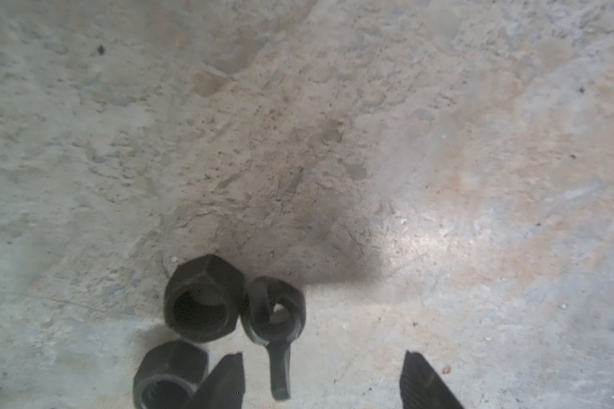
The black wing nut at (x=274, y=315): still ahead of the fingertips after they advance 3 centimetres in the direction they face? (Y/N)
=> N
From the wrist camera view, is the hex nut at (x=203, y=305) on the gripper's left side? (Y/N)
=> Y
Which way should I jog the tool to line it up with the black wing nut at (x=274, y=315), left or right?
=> left
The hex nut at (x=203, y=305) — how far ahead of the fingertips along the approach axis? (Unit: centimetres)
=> 1.4
